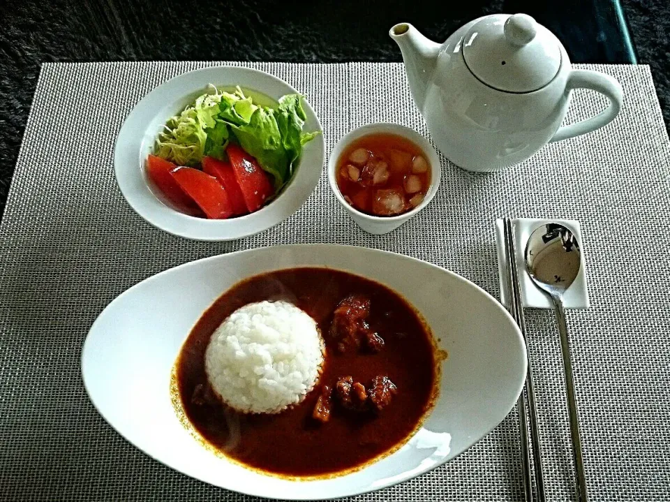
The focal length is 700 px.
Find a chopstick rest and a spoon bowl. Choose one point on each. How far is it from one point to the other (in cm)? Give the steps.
Chopstick rest: at (525, 279), depth ≈ 50.6 cm
Spoon bowl: at (553, 257), depth ≈ 50.4 cm
Offset across the image ≈ 2.5 cm
Depth offset = 50.6 - 50.4 = 0.2 cm
Distance = √(offset across the image² + depth offset²) = √(2.5² + 0.2²) = 2.5 cm
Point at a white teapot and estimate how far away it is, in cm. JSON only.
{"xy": [497, 89], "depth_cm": 44.6}
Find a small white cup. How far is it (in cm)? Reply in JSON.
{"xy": [368, 218], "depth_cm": 48.3}
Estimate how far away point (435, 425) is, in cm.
46.0
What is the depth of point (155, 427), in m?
0.453
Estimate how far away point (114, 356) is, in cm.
45.3
